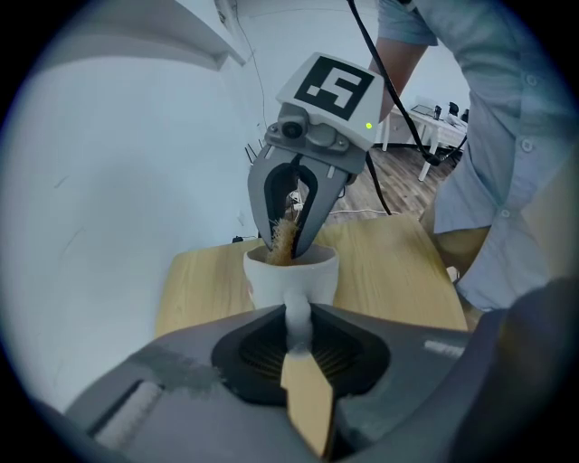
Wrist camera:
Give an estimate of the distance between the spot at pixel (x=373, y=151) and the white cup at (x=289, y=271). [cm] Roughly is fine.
The estimated distance from the white cup at (x=289, y=271) to the spot at pixel (x=373, y=151) is 230 cm.
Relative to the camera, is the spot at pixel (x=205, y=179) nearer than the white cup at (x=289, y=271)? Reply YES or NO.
NO
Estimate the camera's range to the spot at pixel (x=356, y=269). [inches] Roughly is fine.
The depth of the spot at pixel (x=356, y=269) is 8 in.
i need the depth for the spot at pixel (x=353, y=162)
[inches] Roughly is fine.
The estimated depth of the spot at pixel (x=353, y=162) from the camera is 5 in.
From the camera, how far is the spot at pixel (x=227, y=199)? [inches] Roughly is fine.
The camera sees the spot at pixel (x=227, y=199) at a depth of 29 in.
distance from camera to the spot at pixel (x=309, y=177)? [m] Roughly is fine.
The camera sees the spot at pixel (x=309, y=177) at a depth of 0.13 m.
